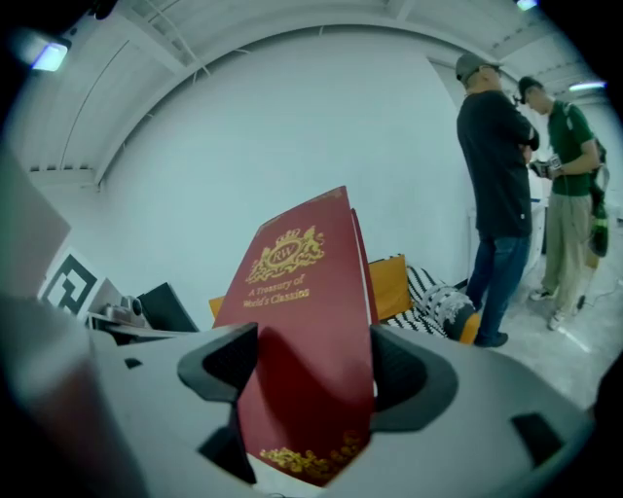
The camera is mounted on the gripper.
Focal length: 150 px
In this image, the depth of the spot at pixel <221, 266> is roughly 1060 mm.
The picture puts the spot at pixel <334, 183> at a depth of 888 mm.
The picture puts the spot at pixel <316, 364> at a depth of 65 mm.
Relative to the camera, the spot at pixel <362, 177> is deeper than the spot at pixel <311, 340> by 796 mm.
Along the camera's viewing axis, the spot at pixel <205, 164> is 839 mm out.
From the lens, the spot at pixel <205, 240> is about 1002 mm away.
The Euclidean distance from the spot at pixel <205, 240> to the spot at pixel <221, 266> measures 242 mm.
